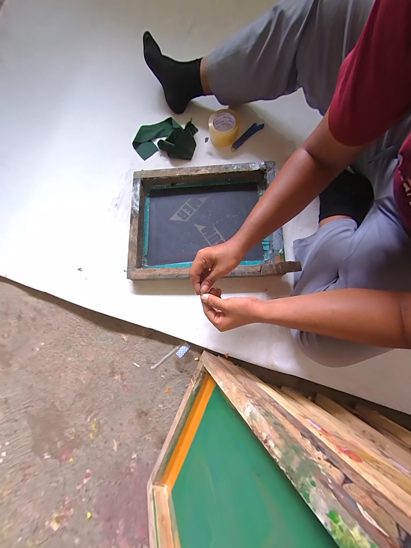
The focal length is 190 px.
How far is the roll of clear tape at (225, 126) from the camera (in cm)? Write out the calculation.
Endpoints: (223, 109), (223, 147)
Actual span ~ 13.2 cm
Apparent span = 147 - 109 = 38 px
Depth = focal length * actual span / apparent span = 190 * 13.2 / 38 = 66.0 cm
